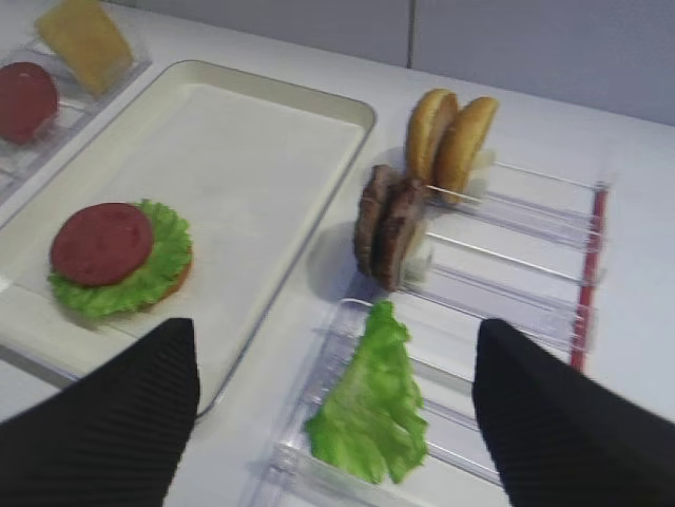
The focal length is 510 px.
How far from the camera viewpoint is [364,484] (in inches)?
13.40

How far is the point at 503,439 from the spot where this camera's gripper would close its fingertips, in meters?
0.041

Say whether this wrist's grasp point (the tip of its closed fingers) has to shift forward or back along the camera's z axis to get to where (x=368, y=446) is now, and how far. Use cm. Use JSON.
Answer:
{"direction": "forward", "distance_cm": 19.5}

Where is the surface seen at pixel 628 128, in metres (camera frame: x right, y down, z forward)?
(0.300, -0.114, 0.542)

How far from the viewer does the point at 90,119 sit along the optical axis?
572mm

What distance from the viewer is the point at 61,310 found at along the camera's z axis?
42.5 cm

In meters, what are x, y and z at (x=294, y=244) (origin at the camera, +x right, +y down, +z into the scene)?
(-0.041, 0.006, 0.460)

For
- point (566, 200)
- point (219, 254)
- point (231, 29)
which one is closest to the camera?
point (219, 254)

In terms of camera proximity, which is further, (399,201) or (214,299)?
(214,299)

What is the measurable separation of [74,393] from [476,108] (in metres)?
0.395

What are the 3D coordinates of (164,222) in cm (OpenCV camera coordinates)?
(-15.3, -1.3, 44.8)

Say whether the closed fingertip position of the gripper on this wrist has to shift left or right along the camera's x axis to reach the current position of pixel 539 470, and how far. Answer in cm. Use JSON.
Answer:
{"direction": "right", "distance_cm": 3.5}

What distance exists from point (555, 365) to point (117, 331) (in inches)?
15.20

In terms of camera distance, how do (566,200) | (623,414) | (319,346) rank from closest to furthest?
(623,414) < (319,346) < (566,200)

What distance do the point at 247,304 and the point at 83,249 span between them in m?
0.140

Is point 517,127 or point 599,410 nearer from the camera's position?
point 599,410

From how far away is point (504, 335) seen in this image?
0.108 meters

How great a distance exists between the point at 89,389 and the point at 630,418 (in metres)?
0.084

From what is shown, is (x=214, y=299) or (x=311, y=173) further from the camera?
(x=311, y=173)

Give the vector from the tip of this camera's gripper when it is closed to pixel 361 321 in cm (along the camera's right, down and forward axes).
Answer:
(1.7, 4.2, 28.9)

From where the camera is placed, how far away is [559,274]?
1.428ft

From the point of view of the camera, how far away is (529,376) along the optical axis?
0.092m

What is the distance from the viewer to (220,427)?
1.200ft

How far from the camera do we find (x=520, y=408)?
0.096 metres

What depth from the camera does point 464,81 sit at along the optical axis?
596 millimetres

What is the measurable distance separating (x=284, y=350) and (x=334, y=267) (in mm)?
85

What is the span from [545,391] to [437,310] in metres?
0.336
